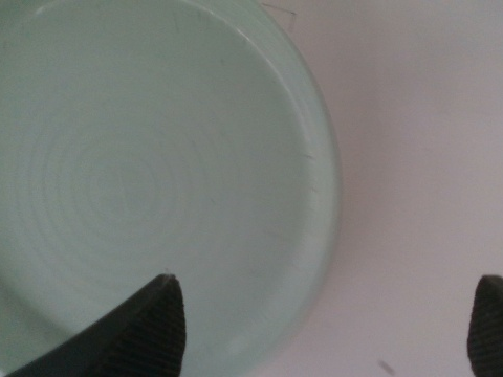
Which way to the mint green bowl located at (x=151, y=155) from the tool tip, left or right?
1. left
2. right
1
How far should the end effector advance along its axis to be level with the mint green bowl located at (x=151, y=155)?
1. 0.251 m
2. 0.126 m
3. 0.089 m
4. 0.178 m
3
